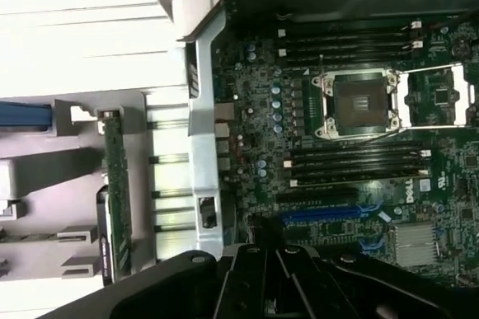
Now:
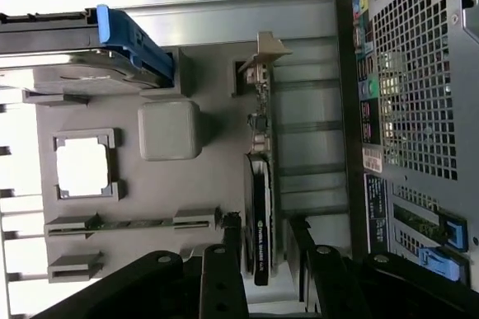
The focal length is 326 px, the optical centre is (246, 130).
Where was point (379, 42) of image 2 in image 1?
hidden
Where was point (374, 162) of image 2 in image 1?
hidden
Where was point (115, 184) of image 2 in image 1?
[14, 205]
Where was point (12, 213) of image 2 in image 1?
out of view
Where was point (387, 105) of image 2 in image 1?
hidden
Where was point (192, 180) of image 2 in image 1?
[79, 201]
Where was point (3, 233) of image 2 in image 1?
out of view
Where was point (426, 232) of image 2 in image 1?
hidden
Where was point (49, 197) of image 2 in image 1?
out of view
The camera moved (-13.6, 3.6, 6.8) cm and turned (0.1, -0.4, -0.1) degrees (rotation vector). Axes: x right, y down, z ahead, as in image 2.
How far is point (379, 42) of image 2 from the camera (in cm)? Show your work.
Same point in image 1: hidden, so can't triangulate
Estimated depth ≈ 23.7 cm
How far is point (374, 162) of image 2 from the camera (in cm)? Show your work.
Same point in image 1: hidden, so can't triangulate
Estimated depth ≈ 26.2 cm
